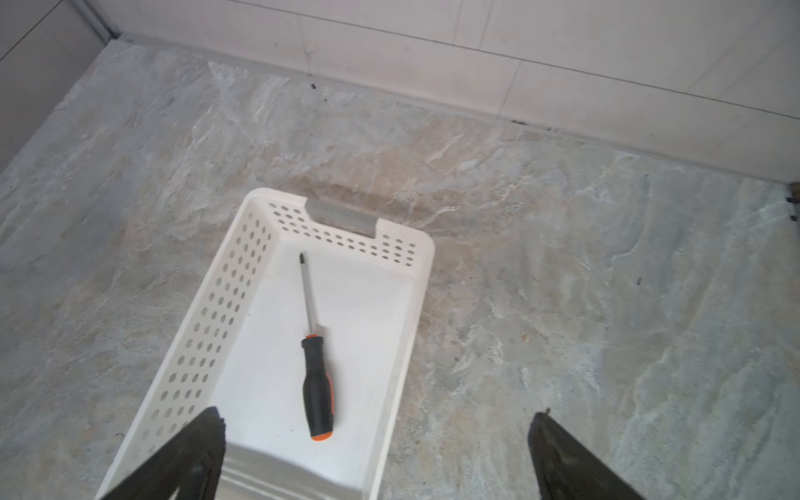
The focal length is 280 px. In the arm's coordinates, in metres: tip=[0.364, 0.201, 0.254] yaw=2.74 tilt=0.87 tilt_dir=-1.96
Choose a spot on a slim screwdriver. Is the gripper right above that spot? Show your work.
Slim screwdriver: pixel (318, 390)
Where the gripper would land: (398, 399)
Gap right in the image ≈ -0.084 m
Gap up in the image ≈ 0.006 m
Image right, in the arm's axes = (cos(yaw), sin(yaw)) = (cos(2.74), sin(2.74)) = (-0.920, 0.391)
Image up, in the arm's axes = (-sin(yaw), cos(yaw)) = (-0.391, -0.920)
Move = gap right × image right + gap up × image up = -0.084 × (-0.920, 0.391) + 0.006 × (-0.391, -0.920) = (0.075, -0.038) m
Goal = tip + move = (0.364, 0.201) + (0.075, -0.038) = (0.439, 0.163) m
Distance to move = √(0.075² + (-0.038)²) = 0.084 m
Lined up (within 0.02 m)? 0.084 ≥ 0.02, so no
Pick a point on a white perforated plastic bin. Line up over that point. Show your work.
White perforated plastic bin: pixel (216, 311)
Where the gripper would land: (398, 399)
Gap right in the image ≈ -0.195 m
Gap up in the image ≈ 0.077 m
Image right, in the arm's axes = (cos(yaw), sin(yaw)) = (cos(2.74), sin(2.74)) = (-0.920, 0.391)
Image up, in the arm's axes = (-sin(yaw), cos(yaw)) = (-0.391, -0.920)
Move = gap right × image right + gap up × image up = -0.195 × (-0.920, 0.391) + 0.077 × (-0.391, -0.920) = (0.149, -0.147) m
Goal = tip + move = (0.364, 0.201) + (0.149, -0.147) = (0.513, 0.054) m
Distance to move = √(0.149² + (-0.147)²) = 0.209 m
Lined up before moving (within 0.02 m)? 0.209 ≥ 0.02, so no
